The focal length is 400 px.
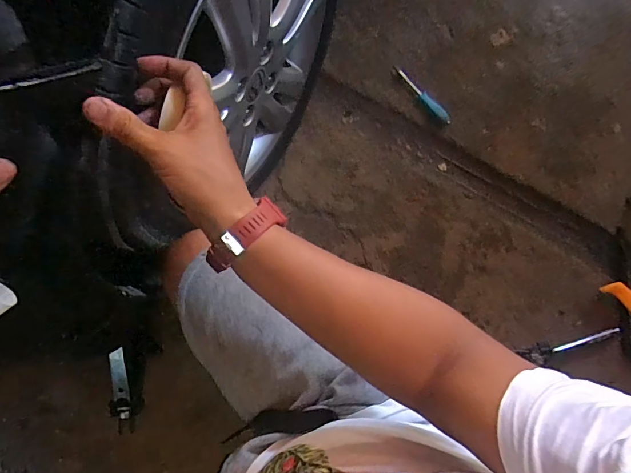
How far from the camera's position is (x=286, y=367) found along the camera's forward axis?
0.478 m

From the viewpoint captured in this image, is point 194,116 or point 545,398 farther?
point 194,116

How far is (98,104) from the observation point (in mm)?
291

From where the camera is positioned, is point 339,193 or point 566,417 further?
point 339,193

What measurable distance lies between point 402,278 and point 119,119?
2.155 ft

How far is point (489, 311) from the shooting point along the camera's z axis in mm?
835

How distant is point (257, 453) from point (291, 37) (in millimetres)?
602

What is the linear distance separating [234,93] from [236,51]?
6.5 centimetres

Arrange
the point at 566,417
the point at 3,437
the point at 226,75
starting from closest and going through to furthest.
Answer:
the point at 566,417 → the point at 226,75 → the point at 3,437

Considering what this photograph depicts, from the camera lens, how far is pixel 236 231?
32.3 cm

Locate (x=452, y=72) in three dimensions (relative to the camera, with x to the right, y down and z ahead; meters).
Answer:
(0.322, -0.385, 0.930)

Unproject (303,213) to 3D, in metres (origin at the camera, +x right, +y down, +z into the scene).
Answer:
(-0.027, -0.049, 0.869)

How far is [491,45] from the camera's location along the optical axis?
0.948 m

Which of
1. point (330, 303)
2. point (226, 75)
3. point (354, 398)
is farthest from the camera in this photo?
point (226, 75)

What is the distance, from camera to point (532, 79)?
891 millimetres

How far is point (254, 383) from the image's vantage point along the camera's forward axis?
50.1 centimetres

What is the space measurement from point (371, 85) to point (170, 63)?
656mm

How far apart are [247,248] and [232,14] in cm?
31.1

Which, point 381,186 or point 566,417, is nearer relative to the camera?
point 566,417

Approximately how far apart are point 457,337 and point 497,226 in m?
0.620

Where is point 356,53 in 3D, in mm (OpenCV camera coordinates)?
(96, -432, 937)

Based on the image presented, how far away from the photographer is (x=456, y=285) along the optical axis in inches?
33.23

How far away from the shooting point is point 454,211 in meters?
0.868
